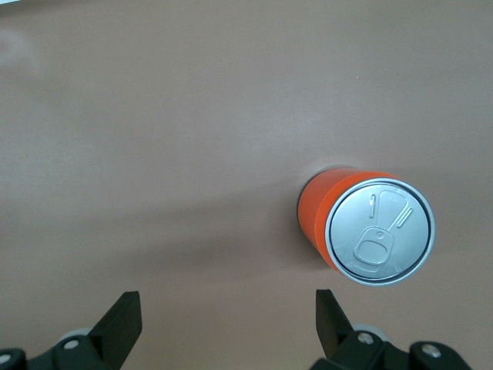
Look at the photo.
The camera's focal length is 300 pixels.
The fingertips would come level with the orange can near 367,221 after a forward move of 10.9 in.
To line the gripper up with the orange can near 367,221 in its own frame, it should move 7.5 in right and 1.0 in down.
